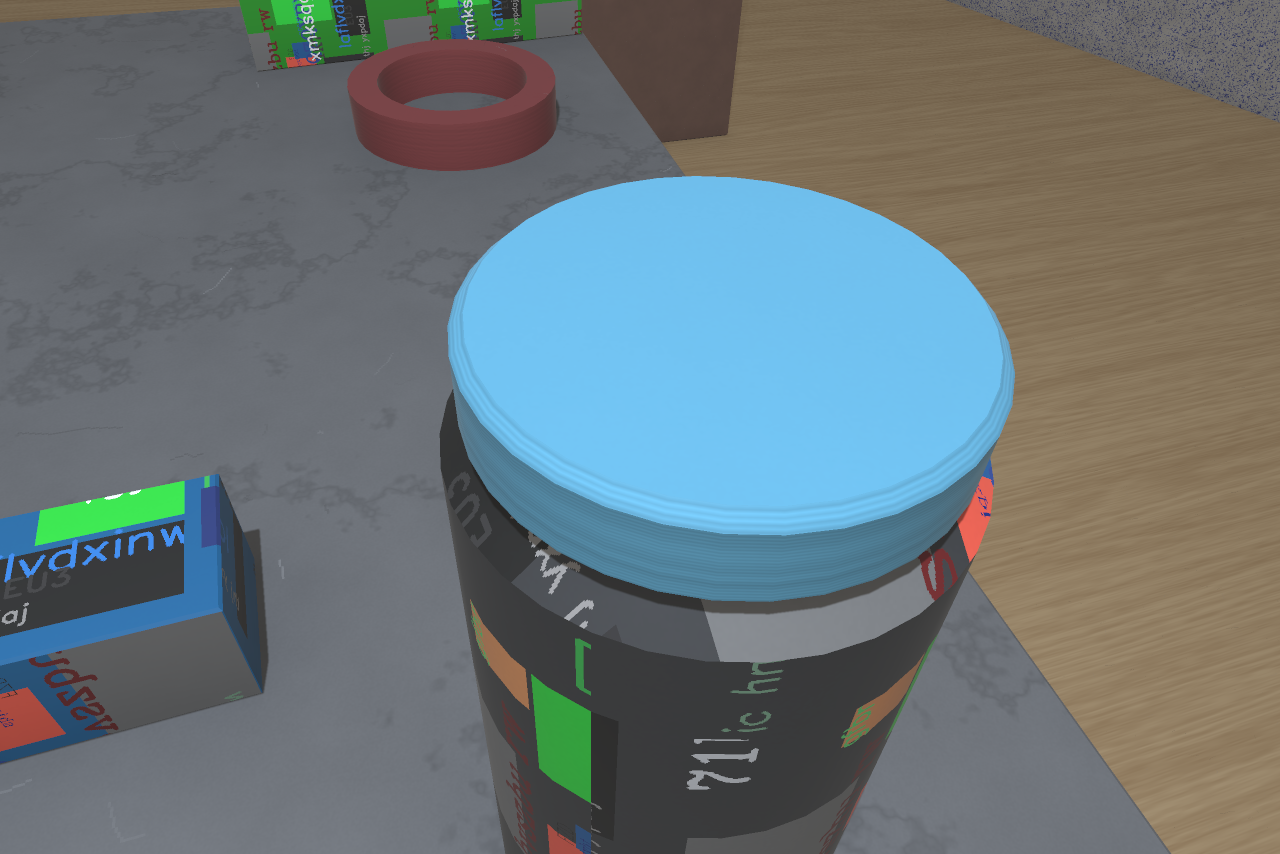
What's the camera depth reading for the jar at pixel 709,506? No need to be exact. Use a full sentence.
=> From the viewpoint of this photo, the jar at pixel 709,506 is 9cm away.
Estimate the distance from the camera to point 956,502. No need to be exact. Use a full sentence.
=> The distance from the camera to point 956,502 comes out to 10cm.
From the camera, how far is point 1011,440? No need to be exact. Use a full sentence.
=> The picture puts point 1011,440 at a depth of 154cm.
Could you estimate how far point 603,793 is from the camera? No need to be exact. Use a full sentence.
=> The depth of point 603,793 is 13cm.
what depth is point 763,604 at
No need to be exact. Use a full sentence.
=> The depth of point 763,604 is 10cm.
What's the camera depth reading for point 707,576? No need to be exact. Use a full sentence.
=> Measured from the camera, point 707,576 is 9cm away.
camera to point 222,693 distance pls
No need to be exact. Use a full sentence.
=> The range from the camera to point 222,693 is 23cm.
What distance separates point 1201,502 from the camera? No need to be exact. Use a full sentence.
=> Point 1201,502 lies at roughly 146cm from the camera.
